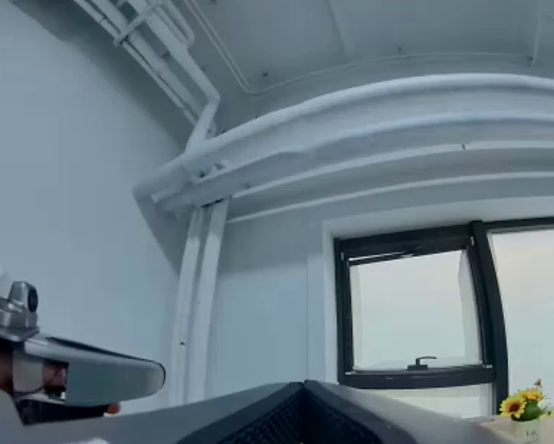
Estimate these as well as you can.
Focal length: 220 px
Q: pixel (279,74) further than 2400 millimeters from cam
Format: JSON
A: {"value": false}
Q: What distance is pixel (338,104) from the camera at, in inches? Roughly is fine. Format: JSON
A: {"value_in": 33}
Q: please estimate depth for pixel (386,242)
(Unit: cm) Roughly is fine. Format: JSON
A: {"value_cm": 127}
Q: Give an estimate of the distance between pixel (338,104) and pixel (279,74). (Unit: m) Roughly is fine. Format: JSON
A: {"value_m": 1.25}
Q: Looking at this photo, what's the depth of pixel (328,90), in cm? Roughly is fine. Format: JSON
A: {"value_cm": 154}
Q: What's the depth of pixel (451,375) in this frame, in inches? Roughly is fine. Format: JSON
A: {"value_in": 29}
